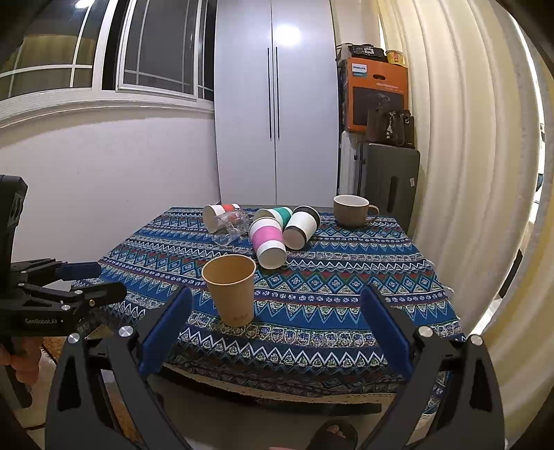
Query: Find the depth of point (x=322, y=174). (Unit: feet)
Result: 5.4 feet
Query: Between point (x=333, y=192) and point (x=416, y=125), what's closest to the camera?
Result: point (x=416, y=125)
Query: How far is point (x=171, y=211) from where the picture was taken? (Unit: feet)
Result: 2.4 feet
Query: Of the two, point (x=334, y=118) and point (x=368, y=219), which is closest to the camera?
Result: point (x=368, y=219)
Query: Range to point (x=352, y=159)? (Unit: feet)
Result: 4.4 feet
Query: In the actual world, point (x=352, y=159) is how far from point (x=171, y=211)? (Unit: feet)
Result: 3.9 feet
